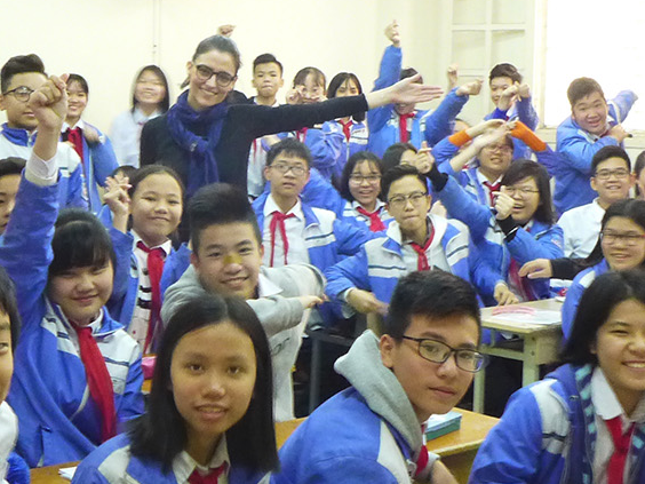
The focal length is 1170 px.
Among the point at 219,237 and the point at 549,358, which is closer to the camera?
the point at 219,237

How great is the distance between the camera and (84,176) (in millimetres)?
5204

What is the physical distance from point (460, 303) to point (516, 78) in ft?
17.5

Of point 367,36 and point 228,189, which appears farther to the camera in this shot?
point 367,36

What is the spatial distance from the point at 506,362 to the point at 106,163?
2113 mm

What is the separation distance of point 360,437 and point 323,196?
398cm

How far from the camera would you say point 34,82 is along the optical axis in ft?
16.7

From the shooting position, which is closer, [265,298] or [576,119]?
[265,298]

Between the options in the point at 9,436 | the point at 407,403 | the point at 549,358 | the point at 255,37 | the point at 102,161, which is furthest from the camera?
the point at 255,37

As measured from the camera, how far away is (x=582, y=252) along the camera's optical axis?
5260 millimetres

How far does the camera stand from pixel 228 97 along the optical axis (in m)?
4.46

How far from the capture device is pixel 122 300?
3110 millimetres

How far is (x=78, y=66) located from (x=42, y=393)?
5088 mm

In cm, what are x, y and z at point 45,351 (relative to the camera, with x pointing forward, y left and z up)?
(265, 63, -25)

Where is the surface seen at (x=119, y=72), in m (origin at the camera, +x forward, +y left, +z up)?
(7.61, 1.34, 1.11)

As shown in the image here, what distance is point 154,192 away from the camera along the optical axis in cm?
340

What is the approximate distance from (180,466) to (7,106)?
3.68m

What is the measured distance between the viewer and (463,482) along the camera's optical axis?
295 cm

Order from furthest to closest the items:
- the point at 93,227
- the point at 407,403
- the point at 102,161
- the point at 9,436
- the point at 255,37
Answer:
the point at 255,37 > the point at 102,161 > the point at 93,227 > the point at 407,403 > the point at 9,436

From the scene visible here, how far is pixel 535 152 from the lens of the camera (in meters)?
6.80

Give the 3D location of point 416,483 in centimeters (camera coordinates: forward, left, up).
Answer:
(246, -19, -49)

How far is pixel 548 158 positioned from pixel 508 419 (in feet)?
13.8

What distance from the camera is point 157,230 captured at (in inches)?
133
